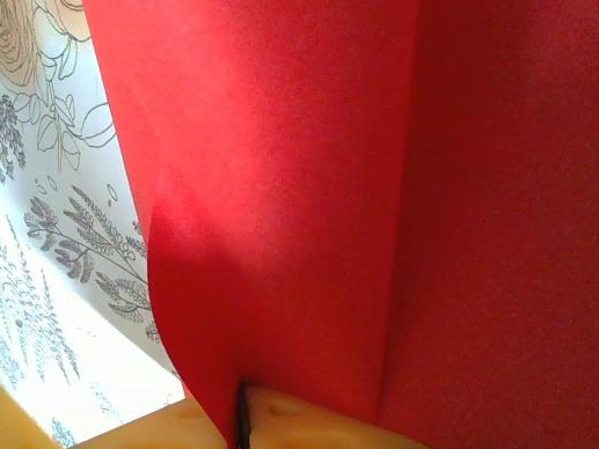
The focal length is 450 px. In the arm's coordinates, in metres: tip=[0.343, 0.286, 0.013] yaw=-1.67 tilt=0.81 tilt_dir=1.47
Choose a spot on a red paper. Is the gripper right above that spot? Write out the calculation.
Red paper: pixel (272, 116)
Going straight down, the gripper lands at: (250, 398)
Gap right in the image ~ 0.008 m
Gap up in the image ~ 0.060 m
Image right, in the arm's axes = (cos(yaw), sin(yaw)) = (cos(-1.67), sin(-1.67)) = (-0.099, -0.995)
Image up, in the arm's axes = (-sin(yaw), cos(yaw)) = (0.995, -0.099)
Move = gap right * image right + gap up * image up = 0.008 * (-0.099, -0.995) + 0.060 * (0.995, -0.099) = (0.059, -0.014) m
Goal = tip + move = (0.343, 0.286) + (0.059, -0.014) = (0.402, 0.272) m
Distance to move = sqrt(0.059**2 + (-0.014)**2) = 0.061 m
Lined up (within 0.02 m)? 0.061 >= 0.02, so no
